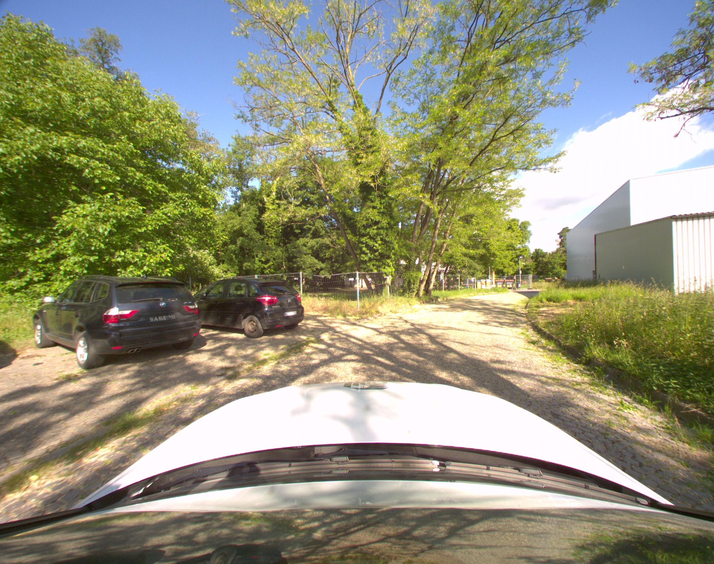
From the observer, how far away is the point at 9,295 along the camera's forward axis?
9484mm

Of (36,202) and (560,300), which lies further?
(560,300)

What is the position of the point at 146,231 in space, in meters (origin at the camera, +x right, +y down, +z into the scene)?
(-8.91, -2.01, 11.04)

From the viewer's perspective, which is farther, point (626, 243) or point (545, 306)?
point (626, 243)

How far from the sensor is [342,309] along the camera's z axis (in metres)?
12.8

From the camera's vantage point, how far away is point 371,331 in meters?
8.30

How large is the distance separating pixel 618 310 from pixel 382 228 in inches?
413

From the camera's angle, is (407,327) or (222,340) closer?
(222,340)

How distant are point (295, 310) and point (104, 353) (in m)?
4.30

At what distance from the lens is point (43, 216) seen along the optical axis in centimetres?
1154

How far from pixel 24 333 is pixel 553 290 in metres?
23.5

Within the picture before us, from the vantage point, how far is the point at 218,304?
8.02m

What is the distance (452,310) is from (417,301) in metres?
4.16

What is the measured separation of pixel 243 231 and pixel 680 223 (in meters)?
33.5

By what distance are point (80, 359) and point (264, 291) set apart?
147 inches

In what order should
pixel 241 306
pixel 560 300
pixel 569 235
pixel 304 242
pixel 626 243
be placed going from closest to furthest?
pixel 241 306 < pixel 560 300 < pixel 626 243 < pixel 304 242 < pixel 569 235

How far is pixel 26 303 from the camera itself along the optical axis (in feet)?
31.7

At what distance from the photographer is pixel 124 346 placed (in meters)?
4.72

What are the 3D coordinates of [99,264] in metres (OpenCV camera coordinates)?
(-10.87, -0.67, 11.06)

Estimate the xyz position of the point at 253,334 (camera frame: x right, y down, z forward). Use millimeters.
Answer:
(-3022, 1486, 7439)

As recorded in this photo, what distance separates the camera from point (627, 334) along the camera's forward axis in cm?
490

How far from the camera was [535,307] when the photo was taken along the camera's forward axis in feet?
47.1

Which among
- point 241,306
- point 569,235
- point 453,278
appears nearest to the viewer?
point 241,306
